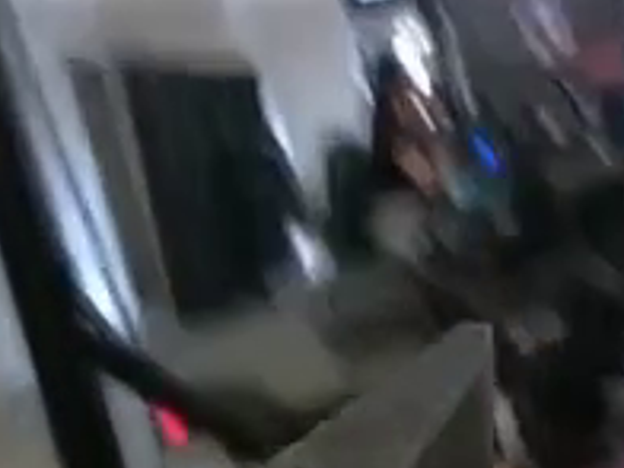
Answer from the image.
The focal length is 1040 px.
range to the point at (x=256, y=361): 1.40 m
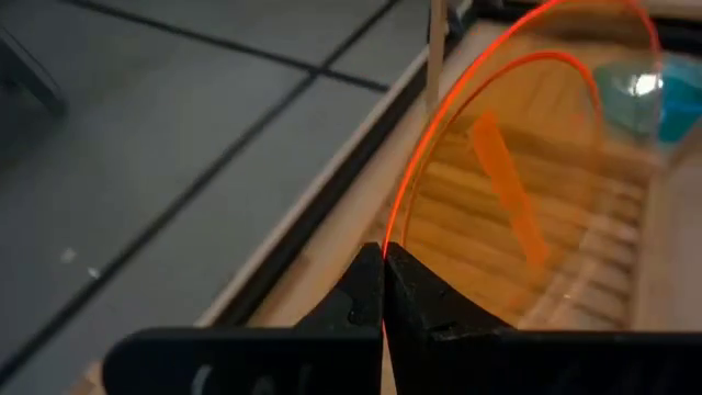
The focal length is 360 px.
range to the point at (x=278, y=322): 0.31 m
